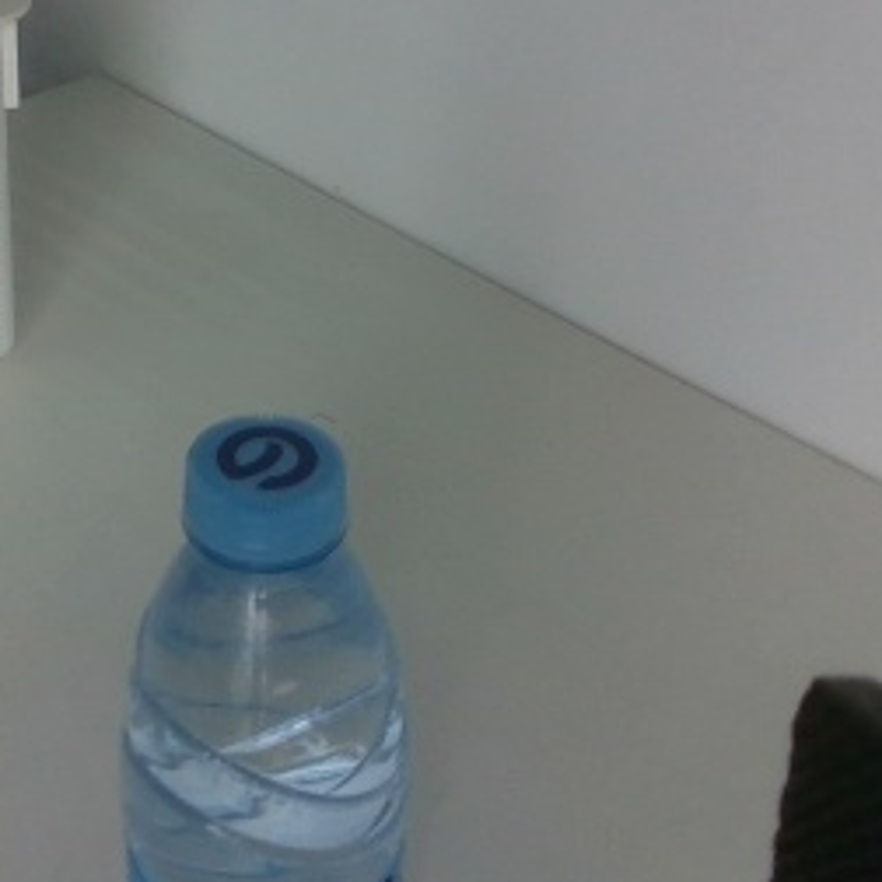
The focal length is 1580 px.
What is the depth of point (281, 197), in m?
0.711
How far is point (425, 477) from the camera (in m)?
0.549
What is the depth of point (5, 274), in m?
0.578
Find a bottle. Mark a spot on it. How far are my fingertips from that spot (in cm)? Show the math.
Where the fingertips would meet: pixel (316, 779), depth ≈ 11.9 cm
Bottle: pixel (264, 691), depth ≈ 29.8 cm
Forward = object depth − fingertip depth = 29.8 − 11.9 = 17.9 cm
Right of the fingertips ≈ 0.0 cm
Down from the fingertips ≈ 3.1 cm
Straight-line distance = √(forward² + right² + down²) = √(17.9² + 0.0² + 3.1²) = 18.2 cm
